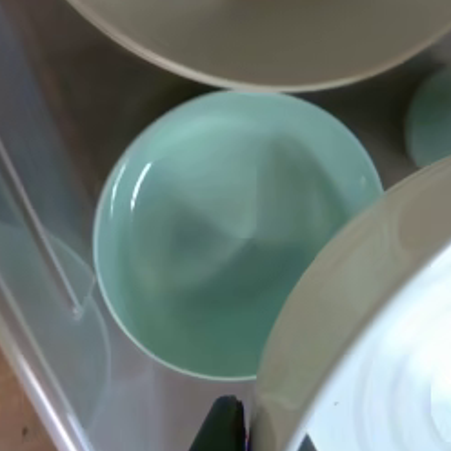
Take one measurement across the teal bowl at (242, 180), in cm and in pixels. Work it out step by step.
True size ≈ 12.8 cm
Edges: (134, 342), (302, 102)
Apparent size = sqrt((302 - 134)^2 + (342 - 102)^2) = 293 px
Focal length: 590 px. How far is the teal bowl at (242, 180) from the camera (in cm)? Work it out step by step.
Distance from the camera = focal length * true size / apparent size = 590 * 12.8 / 293 = 25.8 cm
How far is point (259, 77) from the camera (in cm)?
21.8
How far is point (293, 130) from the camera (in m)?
0.271
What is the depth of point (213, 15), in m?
0.241
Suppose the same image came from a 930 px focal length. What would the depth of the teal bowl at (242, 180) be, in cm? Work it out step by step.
Distance from the camera = focal length * true size / apparent size = 930 * 12.8 / 293 = 40.6 cm
